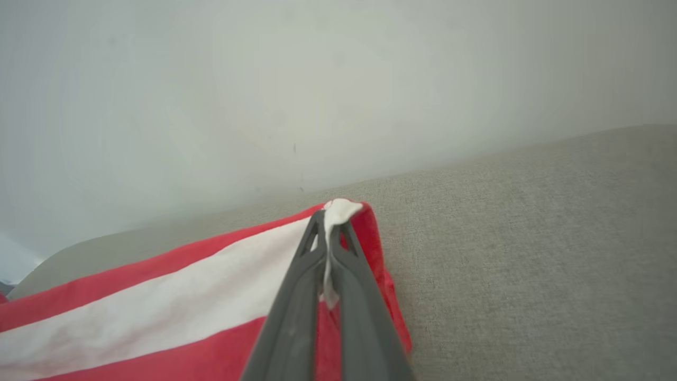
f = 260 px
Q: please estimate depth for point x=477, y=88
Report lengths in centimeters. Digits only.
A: 34.9
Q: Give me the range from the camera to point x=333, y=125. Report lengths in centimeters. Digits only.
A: 41.1
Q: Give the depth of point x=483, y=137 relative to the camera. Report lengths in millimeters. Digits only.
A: 390
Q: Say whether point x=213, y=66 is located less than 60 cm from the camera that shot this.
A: Yes
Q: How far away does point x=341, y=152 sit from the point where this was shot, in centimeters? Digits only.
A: 43.8
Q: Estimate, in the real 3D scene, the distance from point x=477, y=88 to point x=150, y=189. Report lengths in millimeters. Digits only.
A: 642
